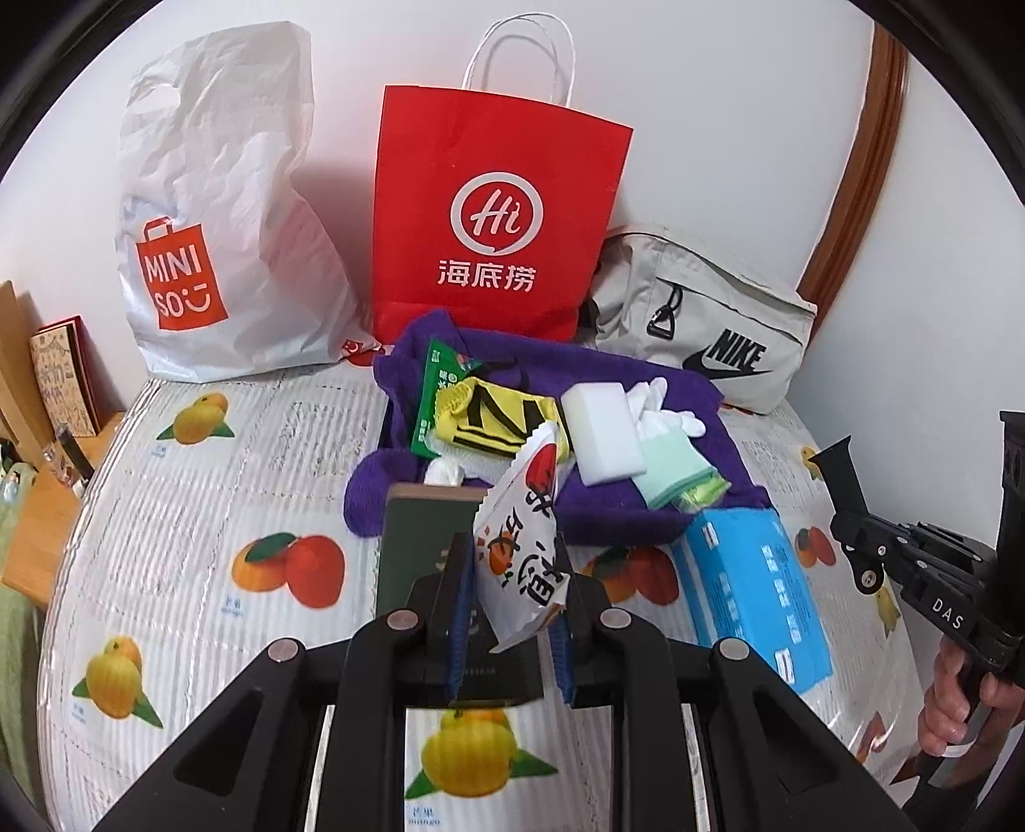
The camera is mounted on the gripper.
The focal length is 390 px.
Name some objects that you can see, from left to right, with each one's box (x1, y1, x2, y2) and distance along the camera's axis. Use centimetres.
- purple towel: [344, 310, 771, 546]; 26.6 cm
- red paper bag: [372, 86, 632, 343]; 31.4 cm
- dark green notebook: [376, 484, 543, 707]; 20.4 cm
- green snack packet: [411, 339, 482, 460]; 34.7 cm
- yellow black cloth: [435, 377, 570, 461]; 30.1 cm
- white sponge: [561, 382, 646, 486]; 30.8 cm
- white Nike bag: [591, 226, 816, 413]; 39.9 cm
- white glove: [627, 377, 706, 441]; 36.2 cm
- light green cloth: [633, 429, 716, 509]; 31.8 cm
- blue tissue pack: [672, 508, 832, 694]; 22.5 cm
- green snack packet: [673, 470, 731, 514]; 31.0 cm

